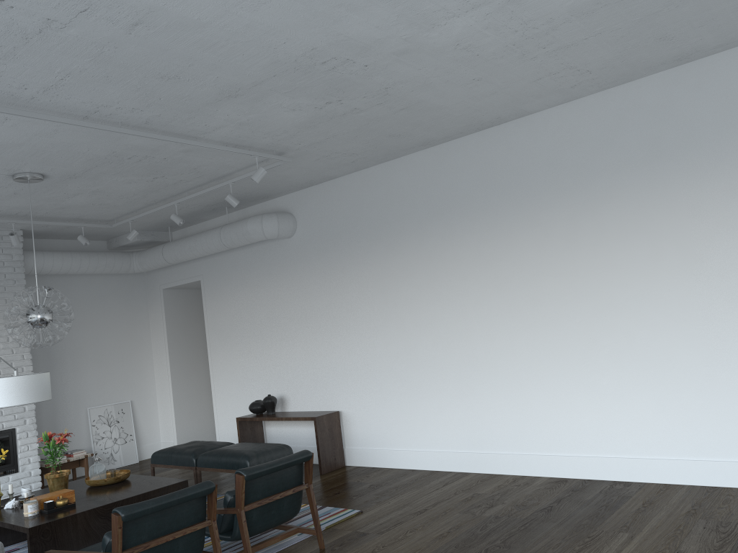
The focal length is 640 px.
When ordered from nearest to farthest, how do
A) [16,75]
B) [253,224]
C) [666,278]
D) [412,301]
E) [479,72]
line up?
[16,75] < [479,72] < [666,278] < [412,301] < [253,224]

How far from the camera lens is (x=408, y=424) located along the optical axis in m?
6.64

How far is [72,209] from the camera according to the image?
7.20m

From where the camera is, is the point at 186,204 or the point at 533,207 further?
the point at 186,204

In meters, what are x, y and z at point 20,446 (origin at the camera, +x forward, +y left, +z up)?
(7.51, 4.09, -1.99)

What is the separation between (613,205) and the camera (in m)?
5.28

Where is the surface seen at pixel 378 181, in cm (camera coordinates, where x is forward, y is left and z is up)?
(685, -10, 102)

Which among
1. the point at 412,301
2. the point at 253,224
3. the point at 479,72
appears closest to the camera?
the point at 479,72

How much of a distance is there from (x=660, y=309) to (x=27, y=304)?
5240 millimetres

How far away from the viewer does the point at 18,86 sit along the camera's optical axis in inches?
154

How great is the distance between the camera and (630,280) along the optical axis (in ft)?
17.1

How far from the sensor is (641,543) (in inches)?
153

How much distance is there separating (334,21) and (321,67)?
2.00ft

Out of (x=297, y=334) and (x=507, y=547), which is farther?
(x=297, y=334)

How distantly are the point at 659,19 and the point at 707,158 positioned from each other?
4.23 ft

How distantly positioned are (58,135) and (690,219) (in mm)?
4860

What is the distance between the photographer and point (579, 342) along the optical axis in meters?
5.48

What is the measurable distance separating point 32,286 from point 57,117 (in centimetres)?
488

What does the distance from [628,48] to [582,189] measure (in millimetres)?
1289

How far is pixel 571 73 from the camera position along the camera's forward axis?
483cm

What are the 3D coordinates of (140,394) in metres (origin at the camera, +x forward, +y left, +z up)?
(9.40, 3.35, -1.73)

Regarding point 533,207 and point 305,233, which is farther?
point 305,233

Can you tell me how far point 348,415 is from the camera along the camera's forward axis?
7168 millimetres
